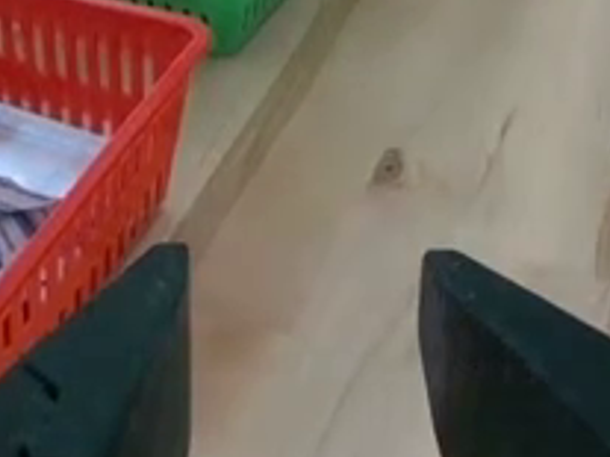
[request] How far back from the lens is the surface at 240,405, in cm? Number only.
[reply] 24
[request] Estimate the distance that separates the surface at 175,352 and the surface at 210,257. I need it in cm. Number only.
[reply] 18
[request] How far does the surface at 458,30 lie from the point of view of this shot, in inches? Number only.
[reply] 13
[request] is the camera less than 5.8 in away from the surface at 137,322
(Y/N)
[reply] Y
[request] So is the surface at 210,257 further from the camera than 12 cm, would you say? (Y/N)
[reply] Y
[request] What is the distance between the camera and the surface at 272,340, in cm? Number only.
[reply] 25
